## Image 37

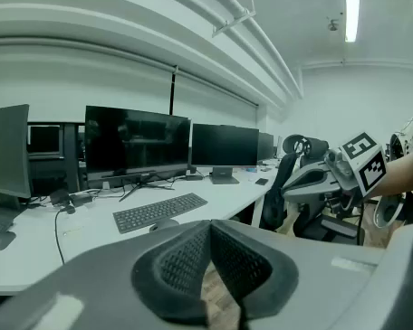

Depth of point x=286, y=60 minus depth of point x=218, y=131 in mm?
Point x=286, y=60 is farther by 1309 millimetres.
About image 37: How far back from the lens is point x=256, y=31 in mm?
813 millimetres.
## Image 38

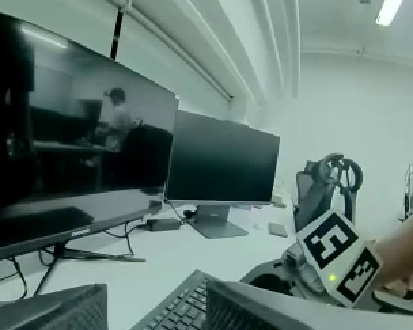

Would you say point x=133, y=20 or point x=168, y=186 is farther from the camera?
Point x=133, y=20 is the more distant one.
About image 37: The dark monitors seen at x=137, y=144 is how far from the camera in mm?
Close to 699 millimetres.
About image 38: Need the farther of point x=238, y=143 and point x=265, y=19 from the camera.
Point x=265, y=19 is further.
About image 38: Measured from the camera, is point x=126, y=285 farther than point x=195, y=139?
no
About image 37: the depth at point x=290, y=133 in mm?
Maybe 2770 millimetres.
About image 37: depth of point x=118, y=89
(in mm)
Maybe 896 millimetres.
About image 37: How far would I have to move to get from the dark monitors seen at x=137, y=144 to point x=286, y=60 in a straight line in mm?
About 3512 millimetres apart.
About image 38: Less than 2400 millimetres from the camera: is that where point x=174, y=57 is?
yes
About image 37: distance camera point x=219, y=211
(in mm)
Approximately 634 millimetres.
